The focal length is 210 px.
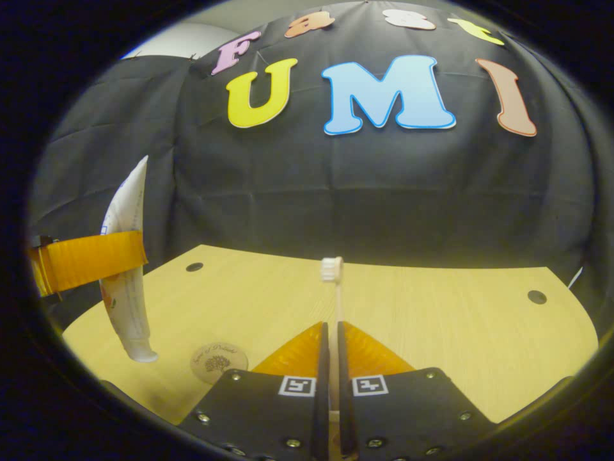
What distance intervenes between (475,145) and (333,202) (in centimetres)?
42.7

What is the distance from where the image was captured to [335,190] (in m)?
0.546

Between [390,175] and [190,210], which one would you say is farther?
[190,210]

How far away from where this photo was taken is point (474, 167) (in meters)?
0.351

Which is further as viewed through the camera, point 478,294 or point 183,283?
point 183,283

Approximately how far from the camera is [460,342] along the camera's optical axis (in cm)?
17.4

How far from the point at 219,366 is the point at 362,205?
505mm

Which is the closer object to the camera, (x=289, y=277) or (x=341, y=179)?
(x=289, y=277)

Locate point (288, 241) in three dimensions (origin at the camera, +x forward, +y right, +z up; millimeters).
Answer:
(666, -62, -39)

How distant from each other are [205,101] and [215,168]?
40.0cm

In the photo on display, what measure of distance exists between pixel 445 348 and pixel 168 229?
109.8cm

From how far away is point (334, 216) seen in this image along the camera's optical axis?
1.861 ft

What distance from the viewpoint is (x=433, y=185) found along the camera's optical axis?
0.420 metres

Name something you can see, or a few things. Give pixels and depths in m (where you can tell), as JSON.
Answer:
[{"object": "round coaster", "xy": [219, 362], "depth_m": 0.203}, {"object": "beige toothbrush", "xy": [332, 270]}, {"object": "light wood desktop", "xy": [437, 333], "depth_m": 0.207}, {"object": "toothpaste", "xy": [126, 301]}]

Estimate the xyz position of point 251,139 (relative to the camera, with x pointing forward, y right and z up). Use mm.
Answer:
(629, -203, 352)

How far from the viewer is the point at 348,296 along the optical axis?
0.338m

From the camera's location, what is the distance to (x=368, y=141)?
1.527 feet

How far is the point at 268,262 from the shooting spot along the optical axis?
0.515 meters
